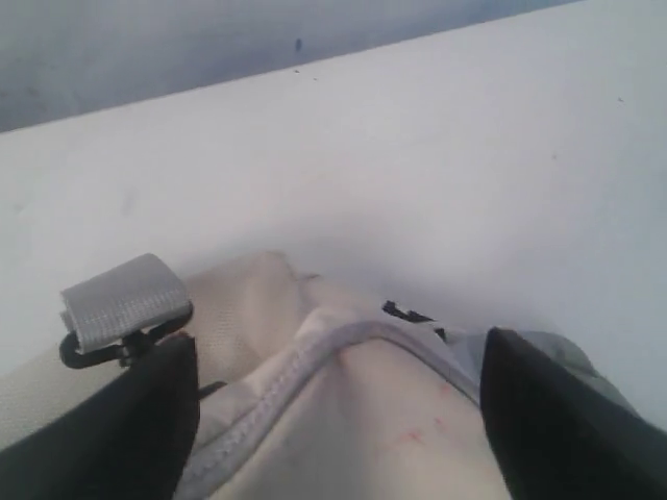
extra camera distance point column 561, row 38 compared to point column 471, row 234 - 12.4 centimetres
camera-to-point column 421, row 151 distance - 37.5 centimetres
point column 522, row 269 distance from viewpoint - 34.5 centimetres
